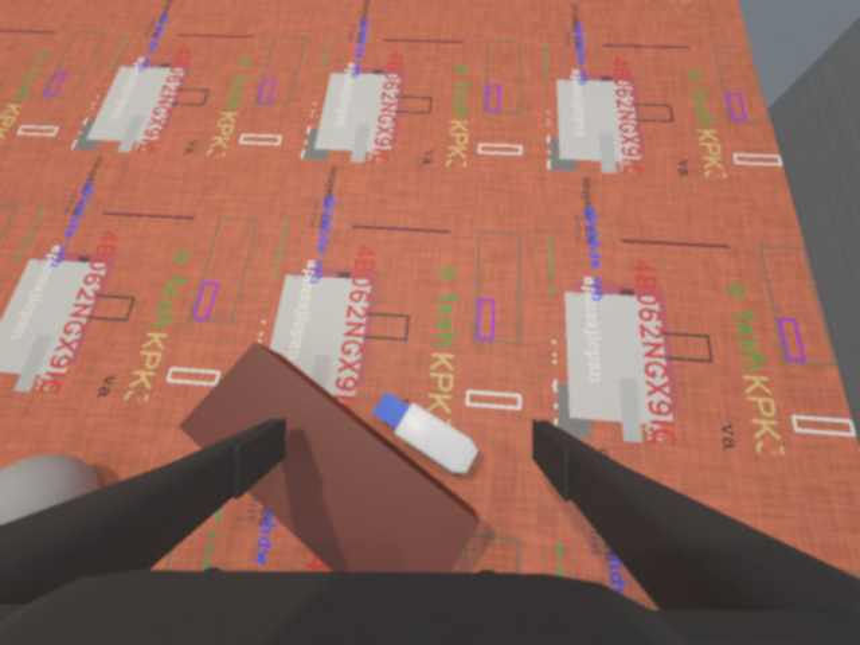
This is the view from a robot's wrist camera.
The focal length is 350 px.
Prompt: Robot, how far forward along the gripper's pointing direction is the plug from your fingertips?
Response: roughly 2.1 cm

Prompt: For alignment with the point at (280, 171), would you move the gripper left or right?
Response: left

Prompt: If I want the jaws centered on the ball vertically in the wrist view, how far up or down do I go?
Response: down by 2.2 cm

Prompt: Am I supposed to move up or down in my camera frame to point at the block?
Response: down

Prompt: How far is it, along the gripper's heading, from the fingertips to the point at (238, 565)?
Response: roughly 2.2 cm

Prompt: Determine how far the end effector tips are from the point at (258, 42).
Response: roughly 34.5 cm

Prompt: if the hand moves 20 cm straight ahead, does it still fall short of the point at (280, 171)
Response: no

